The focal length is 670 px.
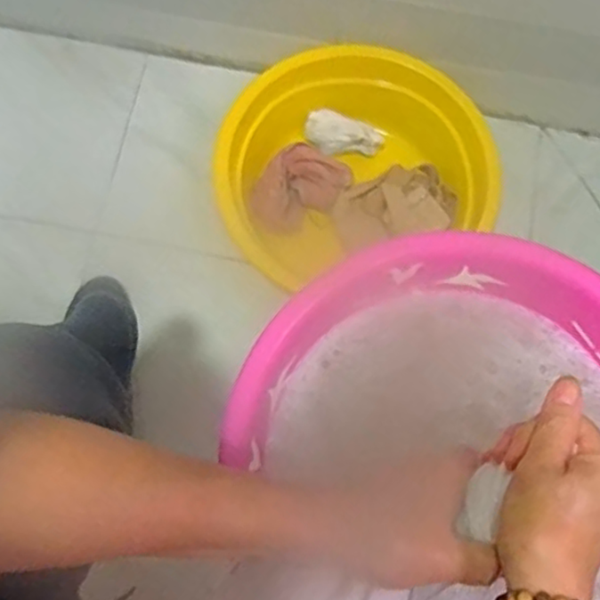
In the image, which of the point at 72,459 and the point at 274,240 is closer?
the point at 72,459

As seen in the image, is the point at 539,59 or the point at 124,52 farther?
the point at 124,52

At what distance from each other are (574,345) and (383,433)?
18.1cm

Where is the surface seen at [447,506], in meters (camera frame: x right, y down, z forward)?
(0.081, 0.114, 0.367)

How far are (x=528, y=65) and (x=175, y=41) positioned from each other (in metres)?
0.518

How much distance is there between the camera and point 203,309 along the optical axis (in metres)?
0.877

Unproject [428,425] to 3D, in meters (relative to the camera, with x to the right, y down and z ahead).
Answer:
(0.103, 0.101, 0.534)

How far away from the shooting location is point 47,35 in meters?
1.033

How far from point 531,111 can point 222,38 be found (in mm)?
472

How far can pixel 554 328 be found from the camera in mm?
571

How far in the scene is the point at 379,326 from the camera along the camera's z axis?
568 millimetres

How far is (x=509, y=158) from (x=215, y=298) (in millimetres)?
477

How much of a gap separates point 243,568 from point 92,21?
88.5 cm

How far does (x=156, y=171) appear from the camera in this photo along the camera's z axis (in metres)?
0.995

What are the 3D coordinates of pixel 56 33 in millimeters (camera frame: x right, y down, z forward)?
(-371, -406, 1023)

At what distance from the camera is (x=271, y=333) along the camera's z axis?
508mm

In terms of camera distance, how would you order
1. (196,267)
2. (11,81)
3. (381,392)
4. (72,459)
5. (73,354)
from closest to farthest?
(72,459), (73,354), (381,392), (196,267), (11,81)

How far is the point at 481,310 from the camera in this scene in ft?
1.900

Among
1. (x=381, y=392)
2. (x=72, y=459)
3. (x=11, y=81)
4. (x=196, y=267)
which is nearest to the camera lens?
(x=72, y=459)

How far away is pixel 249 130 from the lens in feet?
2.895

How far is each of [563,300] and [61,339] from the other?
0.397m

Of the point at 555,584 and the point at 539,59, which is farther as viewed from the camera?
the point at 539,59

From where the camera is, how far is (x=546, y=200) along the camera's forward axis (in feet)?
3.181
